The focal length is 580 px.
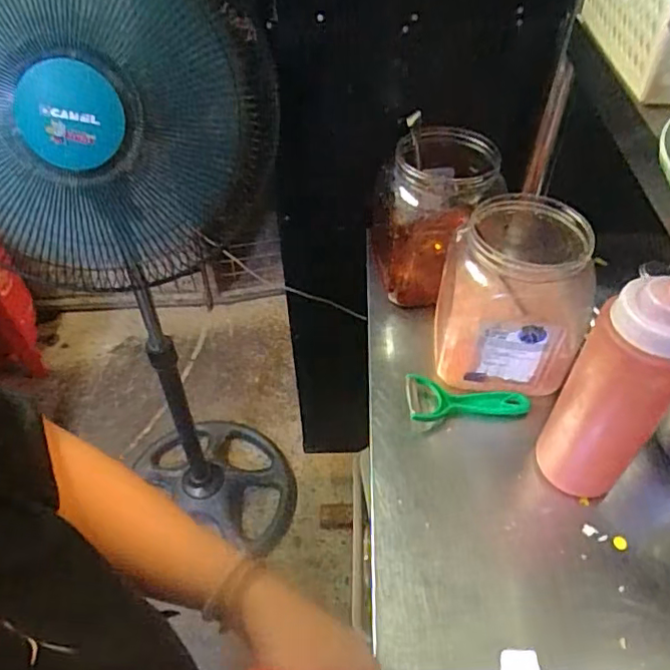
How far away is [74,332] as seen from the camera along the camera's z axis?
1.682m

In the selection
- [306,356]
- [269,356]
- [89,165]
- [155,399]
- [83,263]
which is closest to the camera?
[89,165]

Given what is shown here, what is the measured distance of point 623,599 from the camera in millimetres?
499

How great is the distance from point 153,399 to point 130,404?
0.210 ft

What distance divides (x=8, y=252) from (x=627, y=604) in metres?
0.740

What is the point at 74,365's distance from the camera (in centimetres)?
164.5

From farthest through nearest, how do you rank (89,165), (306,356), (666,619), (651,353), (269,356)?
(269,356)
(306,356)
(89,165)
(666,619)
(651,353)

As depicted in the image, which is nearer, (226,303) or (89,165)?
(89,165)

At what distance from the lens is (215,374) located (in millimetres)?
1660

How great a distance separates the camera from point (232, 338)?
1736 millimetres

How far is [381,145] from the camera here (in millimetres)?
1084

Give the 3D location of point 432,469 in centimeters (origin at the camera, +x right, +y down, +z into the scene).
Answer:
(9.8, 13.5, 58.5)

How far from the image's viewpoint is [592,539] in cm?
53.2

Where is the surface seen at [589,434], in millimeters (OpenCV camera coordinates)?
(222, 87, 511)

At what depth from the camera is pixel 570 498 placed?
55.7cm

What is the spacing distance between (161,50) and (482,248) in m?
0.461

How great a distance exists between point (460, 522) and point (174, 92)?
633mm

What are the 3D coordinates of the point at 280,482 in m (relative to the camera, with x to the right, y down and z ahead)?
(-0.133, 0.360, 1.425)

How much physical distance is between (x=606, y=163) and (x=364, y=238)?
328 mm

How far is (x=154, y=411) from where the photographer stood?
1517mm

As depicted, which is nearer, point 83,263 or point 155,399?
point 83,263

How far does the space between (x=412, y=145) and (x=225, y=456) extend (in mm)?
1017

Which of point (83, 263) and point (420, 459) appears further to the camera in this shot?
point (83, 263)
